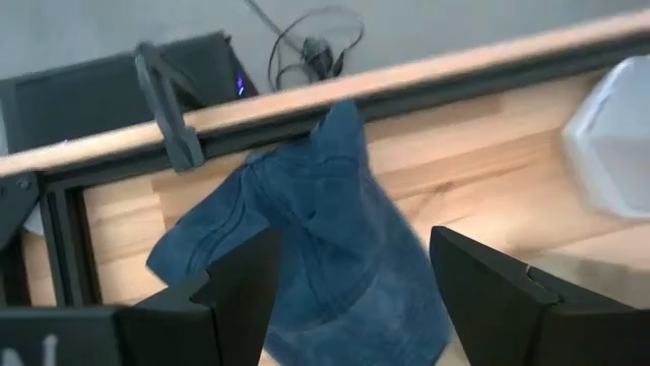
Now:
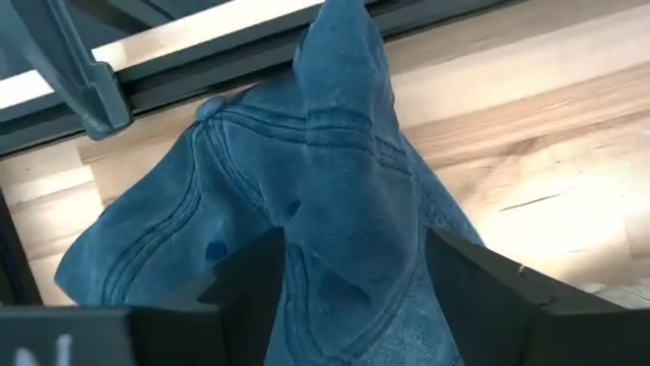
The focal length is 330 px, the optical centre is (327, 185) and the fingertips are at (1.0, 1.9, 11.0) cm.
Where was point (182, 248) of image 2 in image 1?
[235, 241]
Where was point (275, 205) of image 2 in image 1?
[300, 214]
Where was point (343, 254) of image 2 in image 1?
[344, 240]
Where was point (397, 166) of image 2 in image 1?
[373, 193]
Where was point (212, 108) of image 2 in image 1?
[257, 157]
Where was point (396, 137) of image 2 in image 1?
[371, 178]
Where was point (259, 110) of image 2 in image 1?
[289, 159]
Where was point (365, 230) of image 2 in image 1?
[356, 225]
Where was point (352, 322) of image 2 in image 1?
[351, 272]
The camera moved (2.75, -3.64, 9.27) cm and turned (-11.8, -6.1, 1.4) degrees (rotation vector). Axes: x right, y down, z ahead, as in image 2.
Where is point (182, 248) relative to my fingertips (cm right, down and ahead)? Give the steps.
Match in image 1: (235, 241)
Lens distortion: small
Without the rotation = (235, 241) rotated by (11.8, 6.1, -1.4) degrees = (274, 174)
Shift in x = 274 - 182 = 92 px
Pixels from centre = 274 - 327 = -53 px
Depth = (focal length · move right - pixels from centre · move ahead) / shift = (330 · 2.75 - (-53) · 9.27) / 92 = (907.5 - (-491.31)) / 92 = 1398.81 / 92 = 15.2 cm
Right of the camera = (x - centre x) · depth / focal length = (182 - 327) · 15.2 / 330 = -6.7 cm
Down from the camera = (y - centre y) · depth / focal length = (248 - 185) · 15.2 / 330 = 2.9 cm
Offset = (right, down, depth) - fingertips = (-6.7, 2.9, 15.2) - (1.0, 1.9, 11.0) = (-7.7, 1.0, 4.2) cm
Between the fingers? no
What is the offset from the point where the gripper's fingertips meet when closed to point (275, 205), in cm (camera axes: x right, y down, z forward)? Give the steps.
Match in image 1: (300, 214)
Lens distortion: small
Without the rotation = (300, 214) rotated by (11.8, 6.1, -1.4) degrees = (335, 146)
Shift in x = 335 - 275 = 60 px
Pixels from centre = 335 - 327 = 8 px
Depth = (focal length · move right - pixels from centre · move ahead) / shift = (330 · 2.75 - 8 · 9.27) / 60 = (907.5 - 74.16) / 60 = 833.34 / 60 = 13.9 cm
Right of the camera = (x - centre x) · depth / focal length = (275 - 327) · 13.9 / 330 = -2.2 cm
Down from the camera = (y - centre y) · depth / focal length = (205 - 185) · 13.9 / 330 = 0.8 cm
Offset = (right, down, depth) - fingertips = (-2.2, 0.8, 13.9) - (1.0, 1.9, 11.0) = (-3.2, -1.1, 2.9) cm
Between the fingers? no
